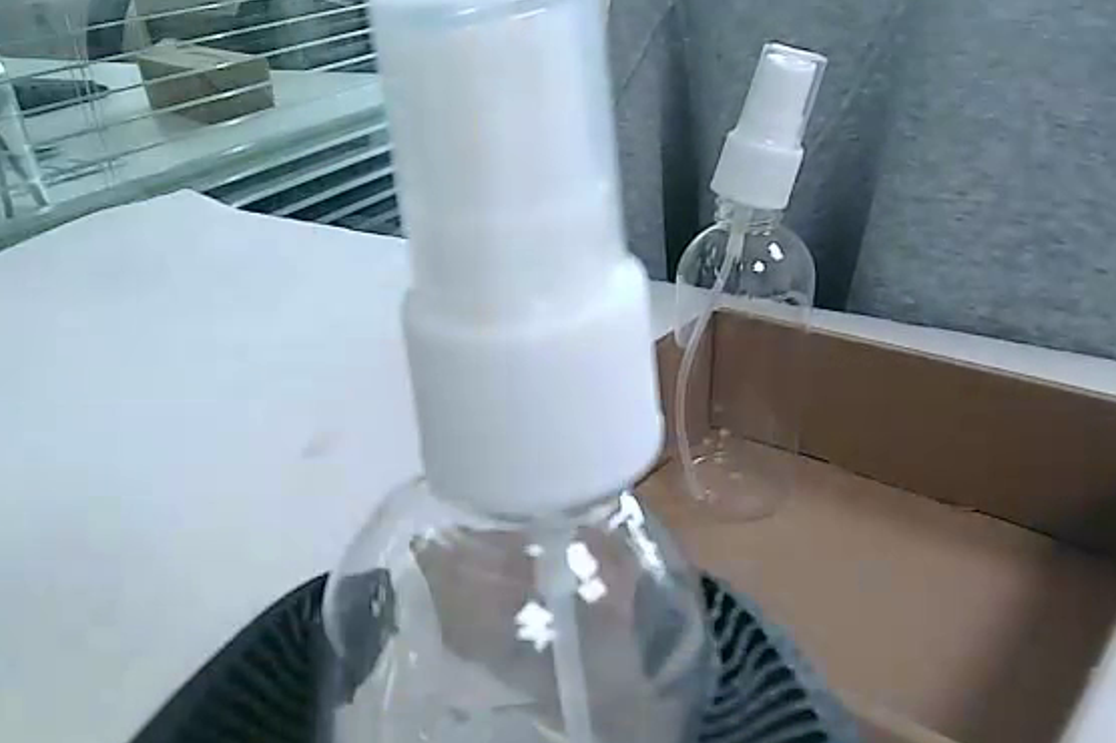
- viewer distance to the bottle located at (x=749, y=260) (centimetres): 28.4
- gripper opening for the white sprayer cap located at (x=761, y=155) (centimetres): 1.8
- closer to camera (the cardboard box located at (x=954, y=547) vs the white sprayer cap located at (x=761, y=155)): white sprayer cap
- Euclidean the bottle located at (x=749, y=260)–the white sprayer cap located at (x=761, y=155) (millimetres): 34
